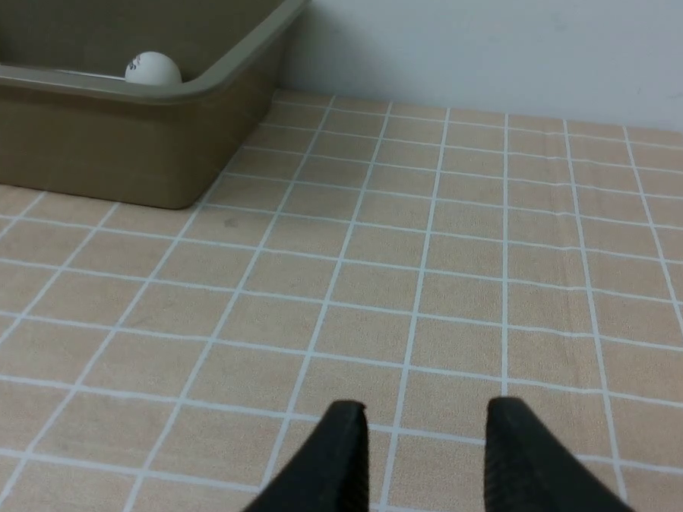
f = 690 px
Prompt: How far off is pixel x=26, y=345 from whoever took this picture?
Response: 34.0 centimetres.

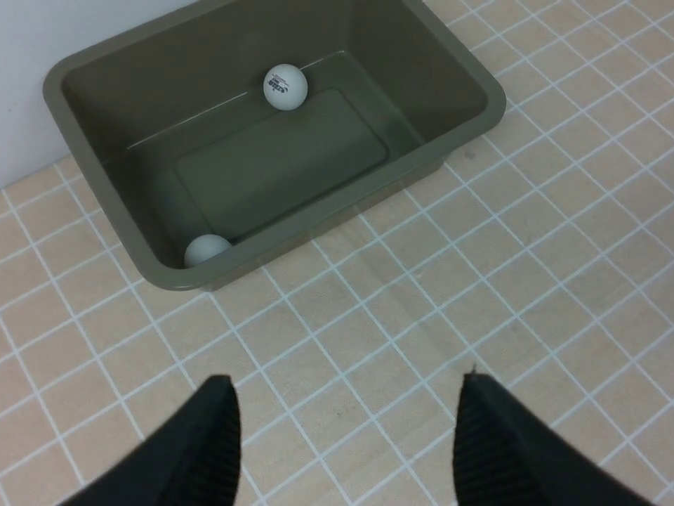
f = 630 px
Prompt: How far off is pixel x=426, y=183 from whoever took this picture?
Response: 57.5 centimetres.

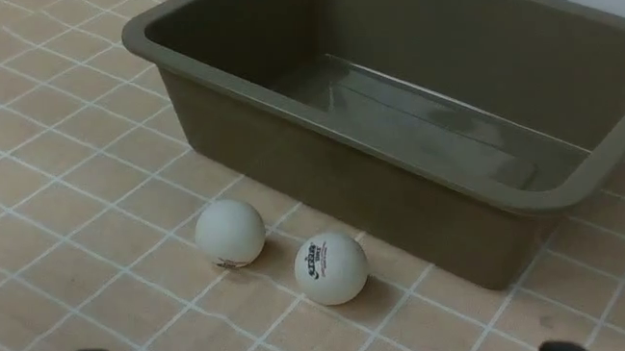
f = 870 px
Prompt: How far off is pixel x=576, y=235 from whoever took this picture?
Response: 54.1 centimetres.

